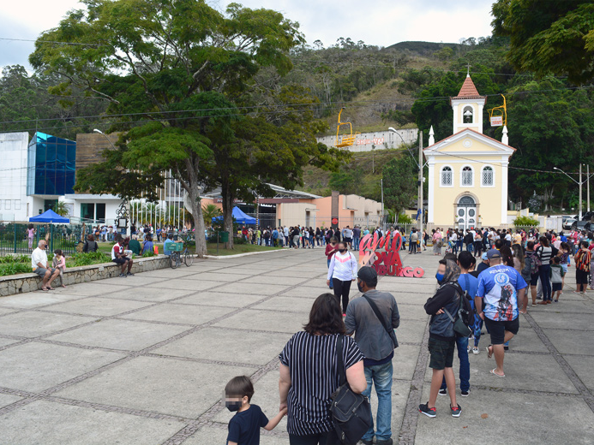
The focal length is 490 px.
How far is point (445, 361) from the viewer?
492 cm

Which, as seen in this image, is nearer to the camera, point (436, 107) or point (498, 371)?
point (498, 371)

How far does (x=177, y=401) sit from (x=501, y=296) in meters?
4.03

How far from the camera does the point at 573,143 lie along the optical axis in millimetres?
60578

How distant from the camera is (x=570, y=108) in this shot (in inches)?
2449

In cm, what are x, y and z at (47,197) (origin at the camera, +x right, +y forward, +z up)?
(-2632, 5170, 267)

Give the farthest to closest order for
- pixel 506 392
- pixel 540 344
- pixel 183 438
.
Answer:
pixel 540 344, pixel 506 392, pixel 183 438

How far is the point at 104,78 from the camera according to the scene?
74.2 ft

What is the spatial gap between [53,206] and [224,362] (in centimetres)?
5054

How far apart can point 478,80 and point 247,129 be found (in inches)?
2217

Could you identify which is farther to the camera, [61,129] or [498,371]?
[61,129]

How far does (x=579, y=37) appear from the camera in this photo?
920 centimetres

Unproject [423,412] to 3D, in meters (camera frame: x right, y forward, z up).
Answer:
(1.32, 5.06, -1.99)

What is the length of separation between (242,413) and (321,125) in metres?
26.6

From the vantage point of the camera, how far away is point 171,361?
6.78m

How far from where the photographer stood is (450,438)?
4.54 m

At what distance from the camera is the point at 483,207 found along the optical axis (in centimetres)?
4400

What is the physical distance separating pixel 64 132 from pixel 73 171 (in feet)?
82.6

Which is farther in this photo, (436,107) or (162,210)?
(436,107)

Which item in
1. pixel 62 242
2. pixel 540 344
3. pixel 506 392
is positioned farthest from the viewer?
pixel 62 242

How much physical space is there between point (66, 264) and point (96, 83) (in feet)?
35.9

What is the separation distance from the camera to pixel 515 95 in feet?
217

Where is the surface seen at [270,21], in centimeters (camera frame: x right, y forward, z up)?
(-123, 2248, 929)
